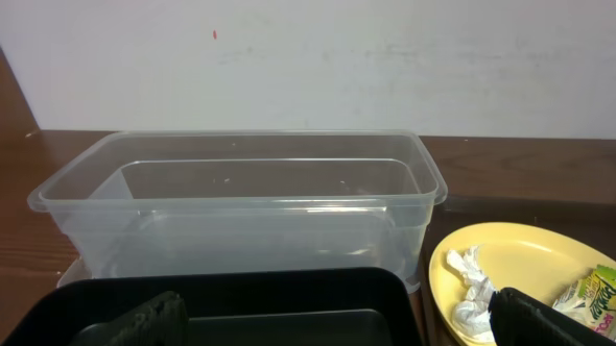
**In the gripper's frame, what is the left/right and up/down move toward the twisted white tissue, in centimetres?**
Before approaching the twisted white tissue, the arm must first move 10.3 centimetres right and 12.8 centimetres down.

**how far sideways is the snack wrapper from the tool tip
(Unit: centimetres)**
Measured sideways from the fingers, the position of the snack wrapper is 22.5 centimetres right.

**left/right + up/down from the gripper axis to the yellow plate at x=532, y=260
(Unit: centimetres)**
To line the gripper up with the yellow plate at x=532, y=260 in its own frame, it should move 19.7 centimetres right and 14.1 centimetres down.

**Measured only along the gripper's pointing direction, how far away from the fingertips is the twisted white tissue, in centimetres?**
In the pointing direction, the distance still to close between the jaws and the twisted white tissue is 12.0 centimetres.

